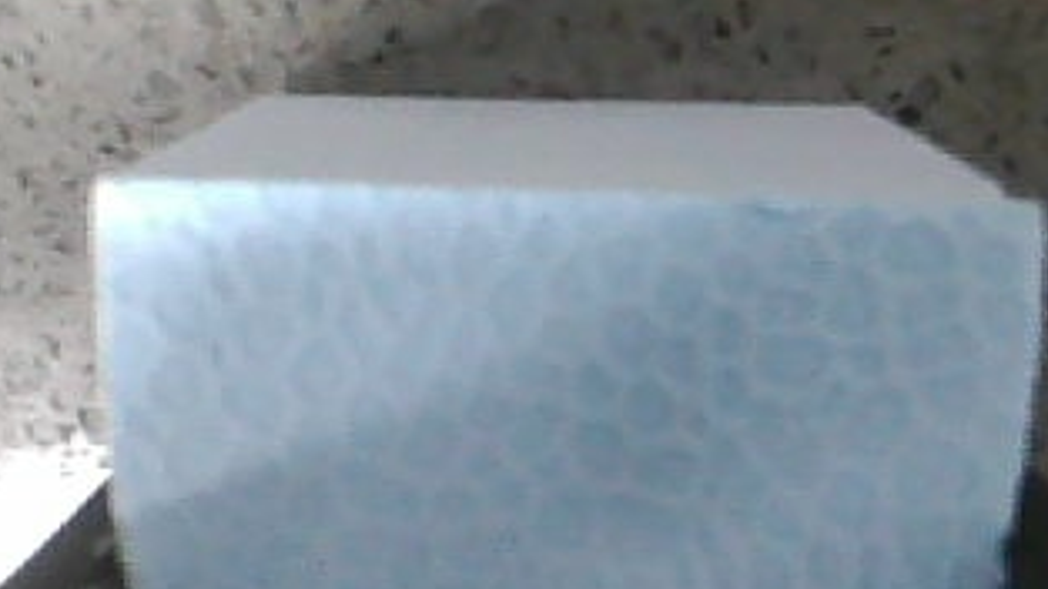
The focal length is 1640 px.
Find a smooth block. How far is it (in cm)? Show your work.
Position in the image: (574, 443)
Endpoints: (122, 538), (1002, 538)
Size in the image = 1002 - 122 = 880 px
Real size ≈ 5.5 cm
Depth = focal length · real size / size in the image = 1640 · 5.5 / 880 = 10.2 cm
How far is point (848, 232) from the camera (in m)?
0.10
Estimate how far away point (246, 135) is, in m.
0.13
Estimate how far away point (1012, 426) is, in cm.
10.1
